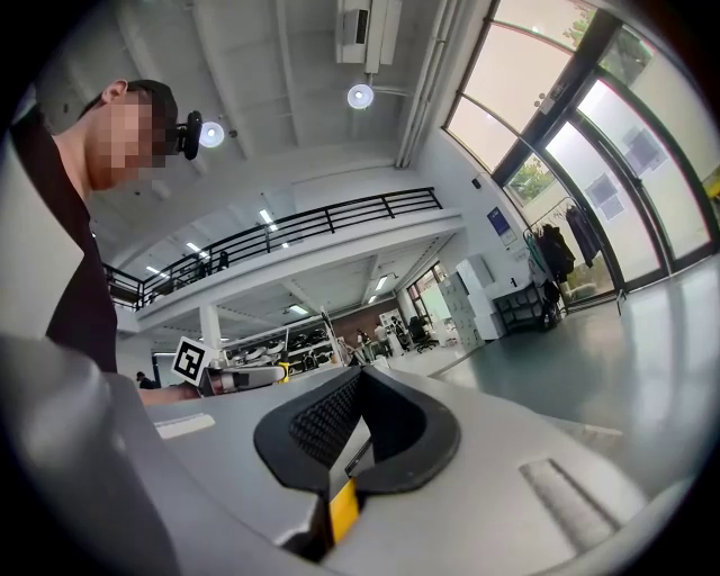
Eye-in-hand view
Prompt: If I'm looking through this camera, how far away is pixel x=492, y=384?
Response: 150.7 centimetres

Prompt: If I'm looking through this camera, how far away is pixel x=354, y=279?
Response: 495.1 centimetres

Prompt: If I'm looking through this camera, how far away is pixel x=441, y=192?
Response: 362.4 centimetres

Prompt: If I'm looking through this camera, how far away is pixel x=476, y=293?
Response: 296.8 centimetres

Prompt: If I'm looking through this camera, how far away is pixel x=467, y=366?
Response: 236.4 centimetres

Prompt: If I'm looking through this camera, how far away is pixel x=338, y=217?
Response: 345.0 centimetres

